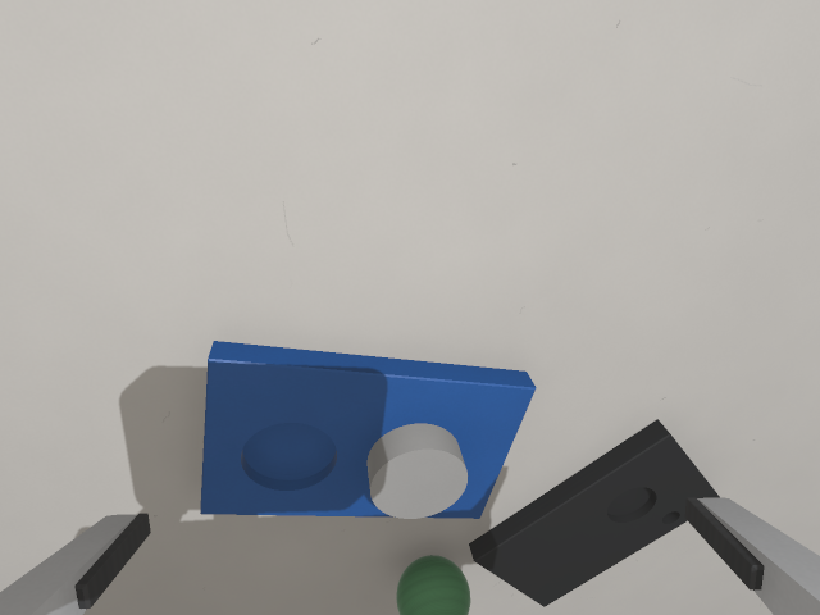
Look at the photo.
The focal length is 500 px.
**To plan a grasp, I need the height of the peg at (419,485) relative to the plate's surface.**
1.2cm

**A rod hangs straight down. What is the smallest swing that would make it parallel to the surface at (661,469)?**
90°

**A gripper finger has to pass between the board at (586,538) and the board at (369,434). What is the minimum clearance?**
2.2cm

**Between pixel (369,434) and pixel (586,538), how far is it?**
11.8cm

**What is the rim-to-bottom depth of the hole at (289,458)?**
0.5cm

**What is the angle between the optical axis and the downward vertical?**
31°

